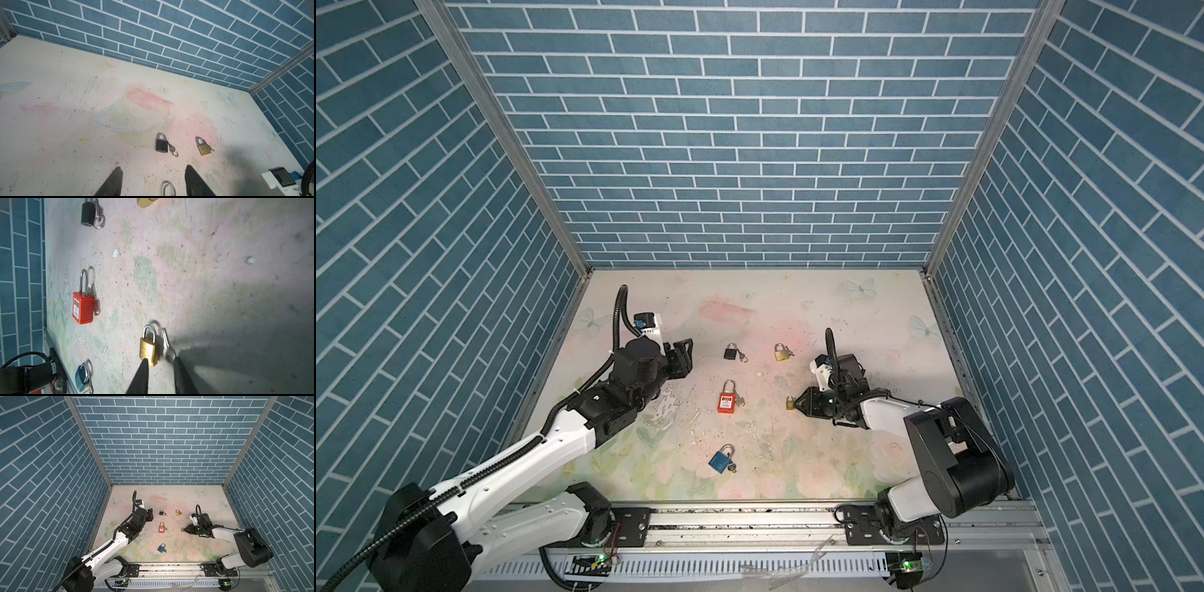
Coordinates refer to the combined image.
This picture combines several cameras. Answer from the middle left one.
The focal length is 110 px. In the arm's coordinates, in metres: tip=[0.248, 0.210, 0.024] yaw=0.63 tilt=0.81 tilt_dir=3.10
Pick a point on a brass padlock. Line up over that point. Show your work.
Brass padlock: pixel (149, 349)
Where the gripper would land: (166, 358)
Offset right in the picture ≈ -0.014 m
Offset up in the picture ≈ 0.008 m
Picture right, in the arm's axes = (cos(yaw), sin(yaw)) = (cos(0.63), sin(0.63)) = (0.808, 0.589)
Picture up, in the arm's axes = (-sin(yaw), cos(yaw)) = (-0.589, 0.808)
Move = offset right × picture right + offset up × picture up = -0.014 × (0.808, 0.589) + 0.008 × (-0.589, 0.808) = (-0.016, -0.002) m
Goal = tip + move = (0.248, 0.210) + (-0.016, -0.002) = (0.232, 0.208) m
Length of the move = √((-0.016)² + (-0.002)²) = 0.016 m
Already lined up (within 0.02 m)? 0.016 < 0.02, so yes
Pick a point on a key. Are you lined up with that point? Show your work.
Key: pixel (167, 347)
Where the gripper would land: (166, 358)
Offset right in the picture ≈ 0.001 m
Offset up in the picture ≈ 0.010 m
Picture right, in the arm's axes = (cos(yaw), sin(yaw)) = (cos(0.63), sin(0.63)) = (0.808, 0.589)
Picture up, in the arm's axes = (-sin(yaw), cos(yaw)) = (-0.589, 0.808)
Move = offset right × picture right + offset up × picture up = 0.001 × (0.808, 0.589) + 0.010 × (-0.589, 0.808) = (-0.005, 0.009) m
Goal = tip + move = (0.248, 0.210) + (-0.005, 0.009) = (0.243, 0.219) m
Length of the move = √((-0.005)² + 0.009²) = 0.010 m
Lined up (within 0.02 m)? 0.010 < 0.02, so yes
